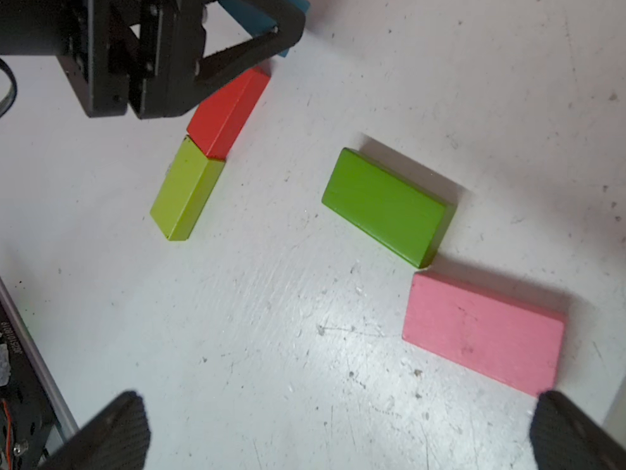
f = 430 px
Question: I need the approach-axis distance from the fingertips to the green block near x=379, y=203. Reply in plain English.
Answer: 0.110 metres forward.

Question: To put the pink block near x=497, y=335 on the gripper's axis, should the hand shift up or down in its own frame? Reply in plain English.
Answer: Move down.

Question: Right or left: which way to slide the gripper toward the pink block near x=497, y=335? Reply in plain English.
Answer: right

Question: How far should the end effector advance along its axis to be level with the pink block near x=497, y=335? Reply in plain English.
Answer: It's 0.061 metres.

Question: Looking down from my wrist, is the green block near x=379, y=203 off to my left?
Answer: No

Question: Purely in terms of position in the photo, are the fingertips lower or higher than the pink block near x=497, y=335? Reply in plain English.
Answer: In the photo, the fingertips appear lower than the pink block near x=497, y=335.

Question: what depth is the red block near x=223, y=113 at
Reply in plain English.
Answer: Around 0.263 metres.

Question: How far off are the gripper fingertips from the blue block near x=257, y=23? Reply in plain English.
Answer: About 0.175 metres straight-line.

